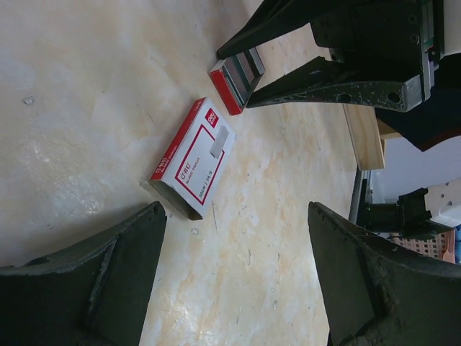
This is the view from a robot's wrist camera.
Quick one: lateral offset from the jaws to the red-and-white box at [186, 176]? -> Left: 1.1 inches
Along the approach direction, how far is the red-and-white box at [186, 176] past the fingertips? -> Roughly 0.7 inches
